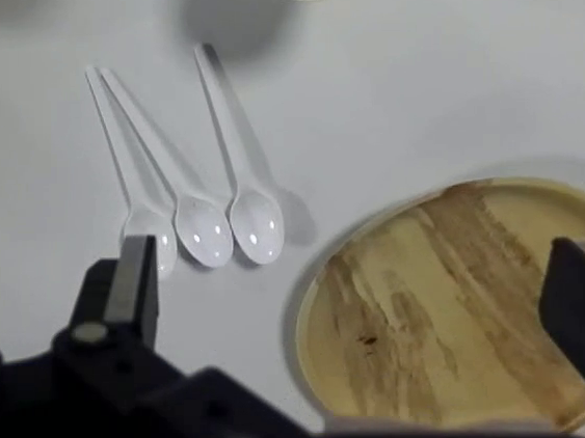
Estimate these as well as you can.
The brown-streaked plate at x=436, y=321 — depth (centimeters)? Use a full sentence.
Seen from the camera, the brown-streaked plate at x=436, y=321 lies at a depth of 57.3 cm.

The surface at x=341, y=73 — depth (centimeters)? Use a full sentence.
Seen from the camera, the surface at x=341, y=73 lies at a depth of 49.7 cm.

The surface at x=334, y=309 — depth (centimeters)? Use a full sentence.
Seen from the camera, the surface at x=334, y=309 lies at a depth of 56.2 cm.

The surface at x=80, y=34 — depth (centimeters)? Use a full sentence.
Seen from the camera, the surface at x=80, y=34 lies at a depth of 47.4 cm.

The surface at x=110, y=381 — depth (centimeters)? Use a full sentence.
Seen from the camera, the surface at x=110, y=381 lies at a depth of 10.5 cm.

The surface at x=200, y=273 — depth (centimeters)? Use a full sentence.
Seen from the camera, the surface at x=200, y=273 lies at a depth of 56.0 cm.

